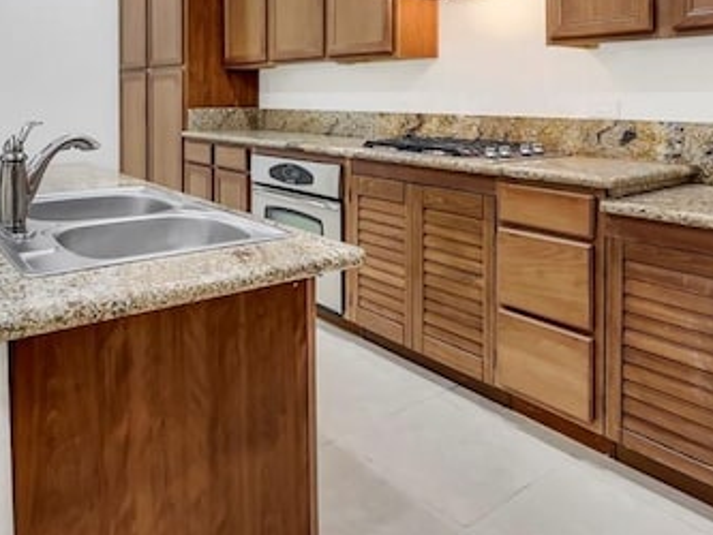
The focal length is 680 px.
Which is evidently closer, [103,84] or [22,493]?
[22,493]

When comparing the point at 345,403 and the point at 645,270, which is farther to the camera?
the point at 345,403

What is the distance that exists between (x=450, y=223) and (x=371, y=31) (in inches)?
50.8

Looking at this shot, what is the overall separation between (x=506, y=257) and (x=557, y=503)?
90 cm

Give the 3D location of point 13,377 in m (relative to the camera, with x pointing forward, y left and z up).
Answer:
(1.01, 0.54, -0.17)

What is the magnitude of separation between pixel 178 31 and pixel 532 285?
128 inches

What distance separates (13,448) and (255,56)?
3.82m

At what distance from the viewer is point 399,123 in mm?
3888

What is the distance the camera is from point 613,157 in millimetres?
2953

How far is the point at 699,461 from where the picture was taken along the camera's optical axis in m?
2.23

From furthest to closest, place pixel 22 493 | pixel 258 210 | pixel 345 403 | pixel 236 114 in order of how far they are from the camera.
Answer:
pixel 236 114
pixel 258 210
pixel 345 403
pixel 22 493

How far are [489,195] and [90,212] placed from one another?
153cm

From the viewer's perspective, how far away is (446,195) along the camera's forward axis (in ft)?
9.59

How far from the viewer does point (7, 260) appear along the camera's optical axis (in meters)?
1.17

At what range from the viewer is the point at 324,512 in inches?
83.7

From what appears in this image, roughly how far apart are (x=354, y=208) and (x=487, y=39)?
105 centimetres

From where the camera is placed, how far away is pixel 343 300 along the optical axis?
3.57 metres

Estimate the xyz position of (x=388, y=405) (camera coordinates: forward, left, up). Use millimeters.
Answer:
(2892, -120, -569)

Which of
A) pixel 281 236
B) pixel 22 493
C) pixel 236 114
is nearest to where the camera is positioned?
pixel 22 493

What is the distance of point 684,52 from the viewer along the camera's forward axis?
2715 mm

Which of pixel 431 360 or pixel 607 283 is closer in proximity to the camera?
pixel 607 283

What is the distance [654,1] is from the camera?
8.19 feet

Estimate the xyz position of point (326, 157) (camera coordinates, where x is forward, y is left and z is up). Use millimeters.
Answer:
(3502, 165, 569)
